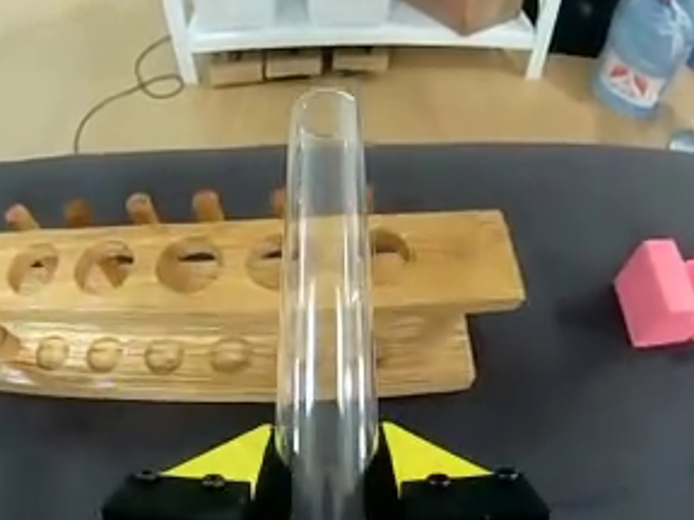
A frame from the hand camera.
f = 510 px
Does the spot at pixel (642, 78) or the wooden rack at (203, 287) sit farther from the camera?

spot at pixel (642, 78)

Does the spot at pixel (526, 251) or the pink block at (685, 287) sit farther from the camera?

spot at pixel (526, 251)

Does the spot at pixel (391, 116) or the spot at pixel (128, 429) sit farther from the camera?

spot at pixel (391, 116)

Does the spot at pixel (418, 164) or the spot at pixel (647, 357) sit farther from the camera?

spot at pixel (418, 164)

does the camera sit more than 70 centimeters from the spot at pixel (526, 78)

Yes.

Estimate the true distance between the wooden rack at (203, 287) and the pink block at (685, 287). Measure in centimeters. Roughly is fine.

21

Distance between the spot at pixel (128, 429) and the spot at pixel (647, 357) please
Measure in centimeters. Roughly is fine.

26

